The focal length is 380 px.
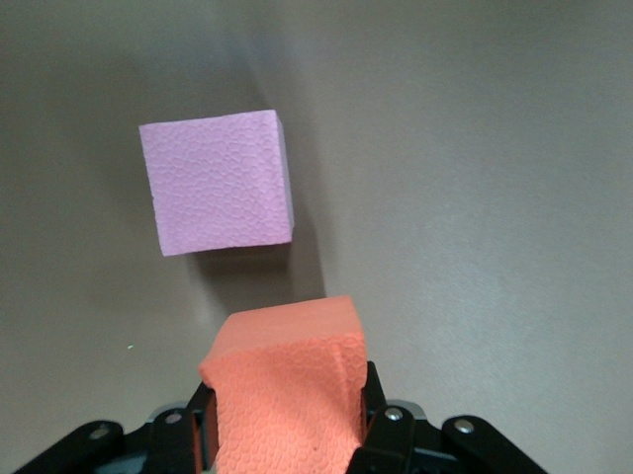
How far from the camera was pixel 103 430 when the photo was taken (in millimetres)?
105

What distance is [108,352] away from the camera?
25.6 centimetres

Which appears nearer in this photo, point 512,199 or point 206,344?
point 512,199

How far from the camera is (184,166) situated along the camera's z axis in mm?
171

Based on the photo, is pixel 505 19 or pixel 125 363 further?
pixel 125 363

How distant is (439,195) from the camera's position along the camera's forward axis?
0.23 metres

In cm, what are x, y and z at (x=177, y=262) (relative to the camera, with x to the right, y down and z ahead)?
(-9.0, 1.5, 24.4)

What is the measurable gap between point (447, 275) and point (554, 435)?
131 mm

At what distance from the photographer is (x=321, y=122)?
226 mm

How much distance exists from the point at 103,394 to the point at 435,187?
26.0 cm

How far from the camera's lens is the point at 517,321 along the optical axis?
0.24 metres

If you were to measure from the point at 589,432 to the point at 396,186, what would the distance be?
0.20 metres

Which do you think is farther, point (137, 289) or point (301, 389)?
point (137, 289)

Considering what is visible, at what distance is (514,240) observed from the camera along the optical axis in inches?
9.02

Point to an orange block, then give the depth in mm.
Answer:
(285, 390), 131 mm

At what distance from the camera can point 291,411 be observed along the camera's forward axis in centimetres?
13.1

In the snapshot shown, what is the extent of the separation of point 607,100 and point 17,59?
0.35 metres

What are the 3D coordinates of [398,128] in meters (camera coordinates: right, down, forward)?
(0.046, -0.064, 0.223)
